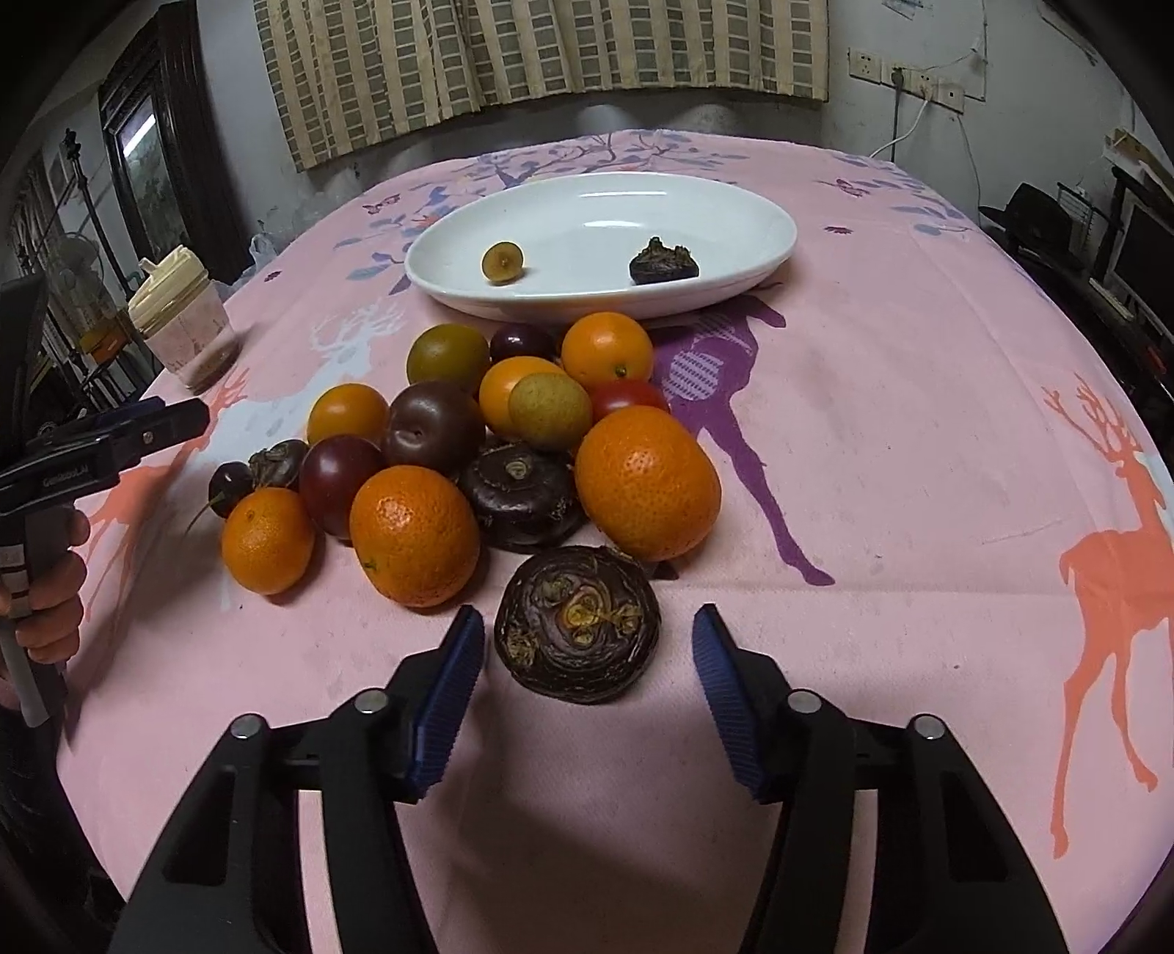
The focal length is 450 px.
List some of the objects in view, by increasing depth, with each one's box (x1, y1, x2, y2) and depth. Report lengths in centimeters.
dark brown water chestnut: [495, 546, 660, 704], 10.8 cm
dark brown water chestnut: [458, 443, 586, 553], 13.7 cm
dark brown water chestnut: [299, 434, 386, 540], 14.1 cm
red cherry tomato: [590, 379, 669, 423], 15.3 cm
dark purple grape: [208, 461, 255, 519], 16.5 cm
dark brown water chestnut: [249, 439, 309, 490], 16.8 cm
dark purple grape: [490, 324, 558, 363], 18.6 cm
dark brown water chestnut: [630, 237, 699, 285], 21.4 cm
white oval plate: [405, 172, 798, 324], 29.7 cm

